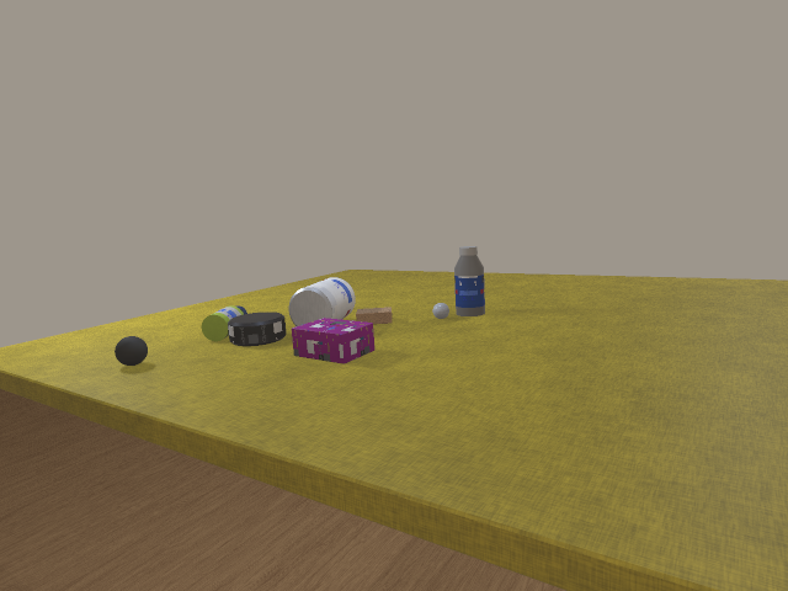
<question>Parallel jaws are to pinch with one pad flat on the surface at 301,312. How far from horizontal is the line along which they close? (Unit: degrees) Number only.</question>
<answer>0</answer>
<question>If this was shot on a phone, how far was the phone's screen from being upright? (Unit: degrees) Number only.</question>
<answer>10</answer>
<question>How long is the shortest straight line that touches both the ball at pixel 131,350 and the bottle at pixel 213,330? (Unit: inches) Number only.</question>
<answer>4</answer>
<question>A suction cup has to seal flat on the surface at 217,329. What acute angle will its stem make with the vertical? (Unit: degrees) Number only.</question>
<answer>90</answer>
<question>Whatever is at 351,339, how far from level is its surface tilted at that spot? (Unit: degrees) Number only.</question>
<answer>89</answer>
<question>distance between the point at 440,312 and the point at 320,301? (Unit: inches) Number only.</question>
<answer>8</answer>
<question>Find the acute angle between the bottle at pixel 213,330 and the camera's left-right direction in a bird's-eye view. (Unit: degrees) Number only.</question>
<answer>85</answer>
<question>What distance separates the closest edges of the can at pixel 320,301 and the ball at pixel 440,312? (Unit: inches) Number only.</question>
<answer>5</answer>
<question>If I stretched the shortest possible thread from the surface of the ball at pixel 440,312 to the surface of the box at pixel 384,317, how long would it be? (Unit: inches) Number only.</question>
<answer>3</answer>
